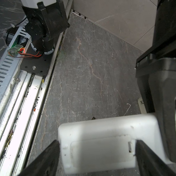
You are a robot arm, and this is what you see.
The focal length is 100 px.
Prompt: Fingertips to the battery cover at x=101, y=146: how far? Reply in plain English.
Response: From the fingertips, the distance to the battery cover at x=101, y=146 comes to 0.5 cm.

